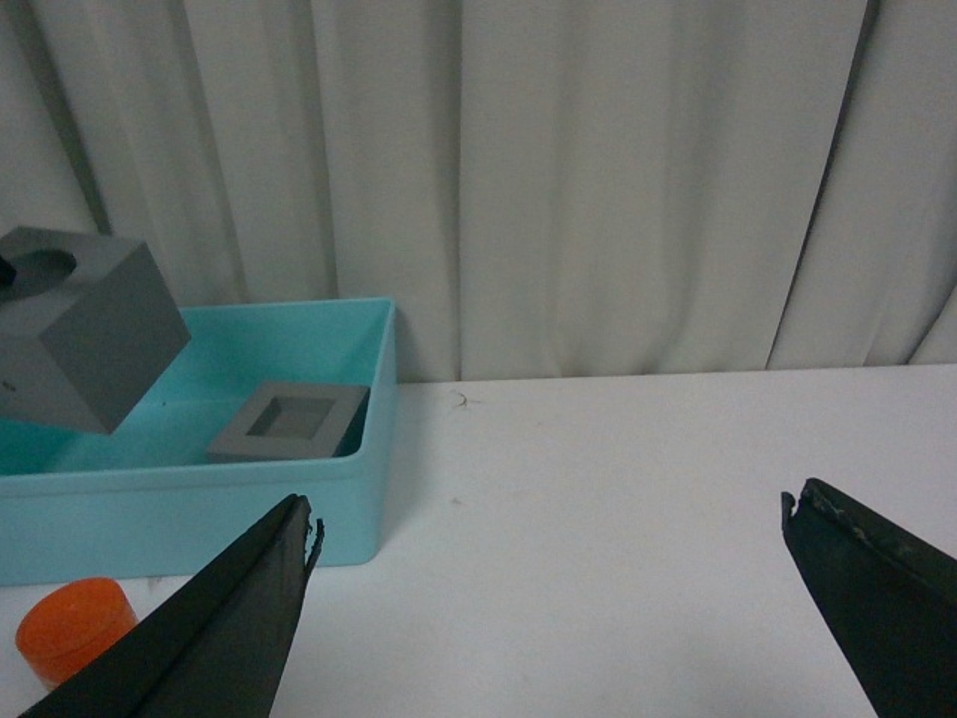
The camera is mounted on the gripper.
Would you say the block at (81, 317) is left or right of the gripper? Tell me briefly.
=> Pretty sure it's left.
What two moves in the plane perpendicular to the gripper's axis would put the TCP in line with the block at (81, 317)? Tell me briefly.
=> Shift 0.213 m to the left and 0.060 m down.
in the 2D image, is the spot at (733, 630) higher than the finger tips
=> No.
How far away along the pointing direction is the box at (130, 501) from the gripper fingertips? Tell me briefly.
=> 0.198 m forward.
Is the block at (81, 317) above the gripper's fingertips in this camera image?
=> Yes.
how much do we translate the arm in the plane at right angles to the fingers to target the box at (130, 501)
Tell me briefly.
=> Adjust 0.225 m to the left and 0.186 m down.
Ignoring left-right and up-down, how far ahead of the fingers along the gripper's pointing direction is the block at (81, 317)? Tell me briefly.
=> Still 0.198 m.
